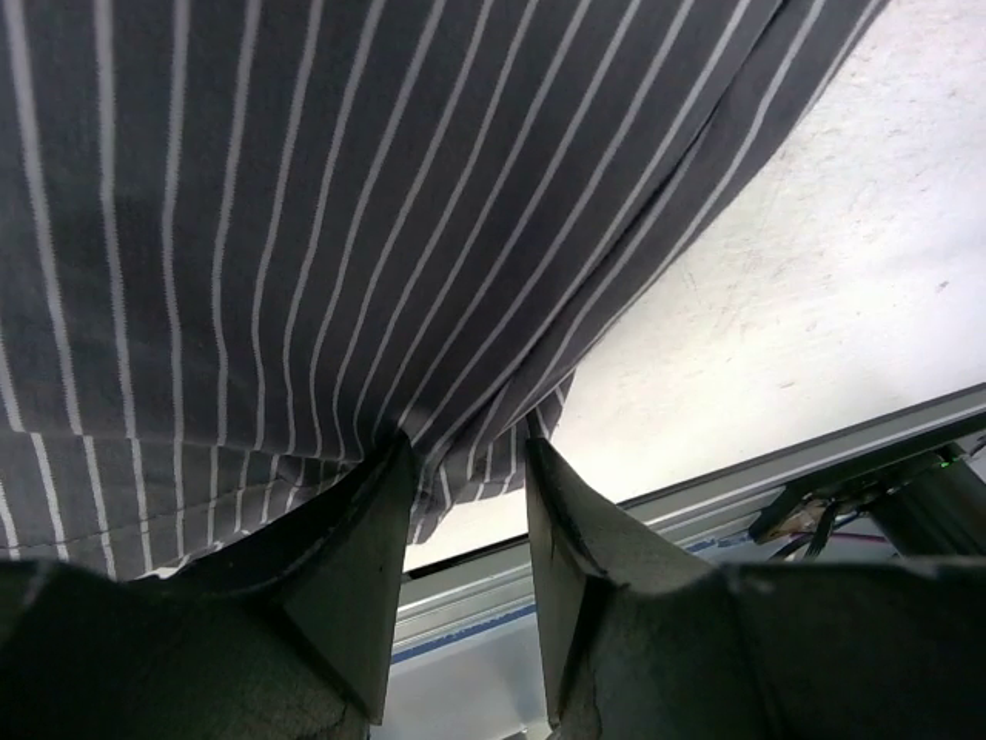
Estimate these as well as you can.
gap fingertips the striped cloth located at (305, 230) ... 2.9 inches
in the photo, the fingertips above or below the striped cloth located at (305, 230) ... below
